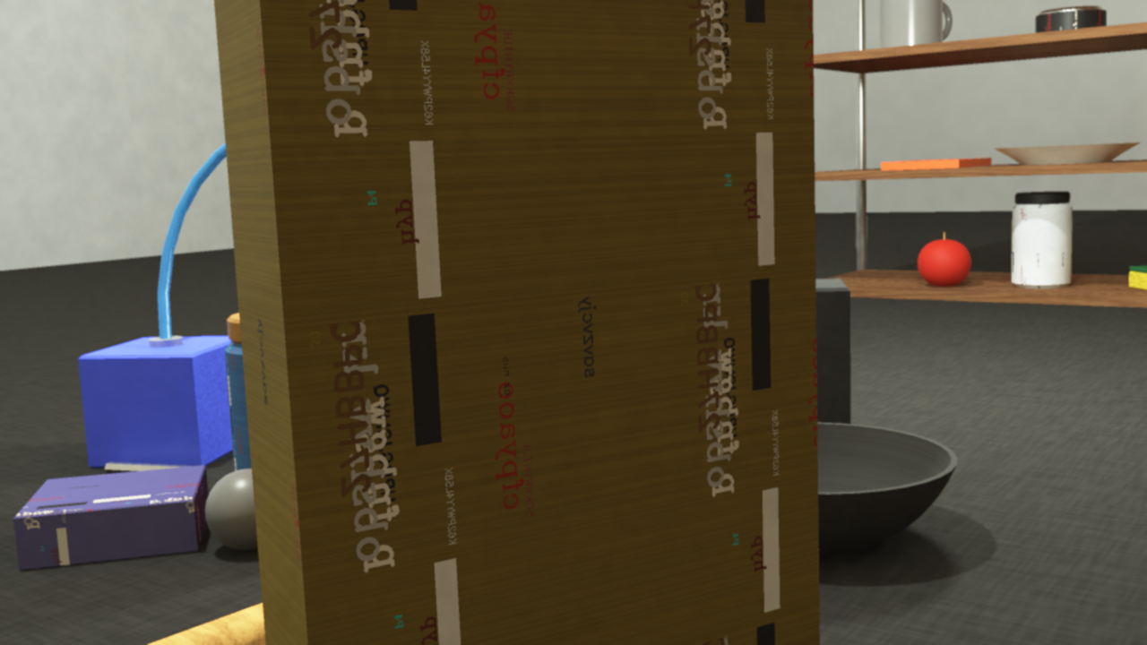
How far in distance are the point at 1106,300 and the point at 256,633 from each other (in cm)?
124.3

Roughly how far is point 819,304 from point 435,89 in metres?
0.435

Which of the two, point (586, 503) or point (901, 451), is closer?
point (586, 503)

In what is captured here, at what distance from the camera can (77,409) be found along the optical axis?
3.283ft

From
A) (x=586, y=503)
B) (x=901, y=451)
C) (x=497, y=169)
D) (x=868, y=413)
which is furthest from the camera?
(x=868, y=413)

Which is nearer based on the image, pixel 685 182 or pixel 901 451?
pixel 685 182

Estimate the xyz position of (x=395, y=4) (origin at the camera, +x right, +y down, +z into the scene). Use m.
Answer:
(-0.050, -0.089, 0.314)

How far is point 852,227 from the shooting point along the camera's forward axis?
10.306 ft

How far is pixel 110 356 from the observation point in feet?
2.543

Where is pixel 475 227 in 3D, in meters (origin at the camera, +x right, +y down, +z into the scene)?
(-0.029, -0.028, 0.333)

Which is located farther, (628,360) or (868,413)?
(868,413)

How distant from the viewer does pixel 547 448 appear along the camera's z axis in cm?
35.2

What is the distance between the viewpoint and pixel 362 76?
312 mm

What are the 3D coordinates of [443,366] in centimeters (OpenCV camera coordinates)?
(-3.8, 1.3, 33.2)

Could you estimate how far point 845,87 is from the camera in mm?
3983

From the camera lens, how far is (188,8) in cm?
319.1

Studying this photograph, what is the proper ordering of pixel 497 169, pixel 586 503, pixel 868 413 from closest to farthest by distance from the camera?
pixel 497 169 → pixel 586 503 → pixel 868 413

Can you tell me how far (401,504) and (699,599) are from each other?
0.388ft

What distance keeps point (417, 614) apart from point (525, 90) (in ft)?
0.523

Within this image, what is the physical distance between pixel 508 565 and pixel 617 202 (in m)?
0.119

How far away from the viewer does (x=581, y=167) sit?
1.143ft

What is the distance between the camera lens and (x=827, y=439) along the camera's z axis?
0.648 m

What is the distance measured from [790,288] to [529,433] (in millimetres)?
111
